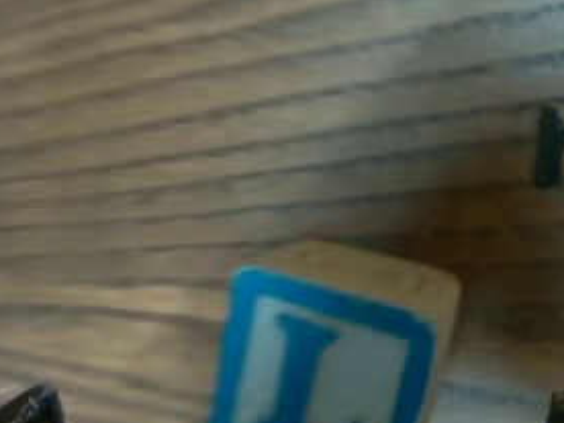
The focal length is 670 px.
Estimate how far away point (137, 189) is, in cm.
13.7
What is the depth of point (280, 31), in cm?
12.5
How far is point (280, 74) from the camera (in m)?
0.126
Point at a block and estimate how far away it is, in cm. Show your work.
Location: (340, 323)
Endpoints: (223, 344), (433, 396)
Span in pixels = √((433 - 223)² + (396 - 344)²) = 216 px
Physical span ≈ 3.1 cm
Depth = focal length × physical span / span in pixels = 670 × 3.1 / 216 = 9.6 cm
